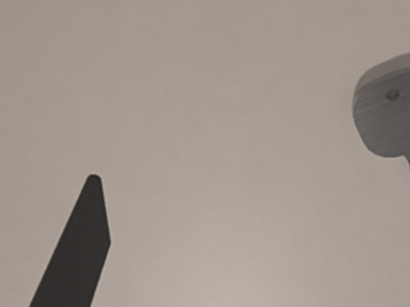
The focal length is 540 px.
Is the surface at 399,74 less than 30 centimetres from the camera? Yep.
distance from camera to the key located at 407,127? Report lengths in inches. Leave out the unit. 6.2
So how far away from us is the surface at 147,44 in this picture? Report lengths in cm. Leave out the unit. 15.6
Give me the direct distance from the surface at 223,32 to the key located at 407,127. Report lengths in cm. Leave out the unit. 6.2
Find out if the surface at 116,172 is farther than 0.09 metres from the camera Yep.
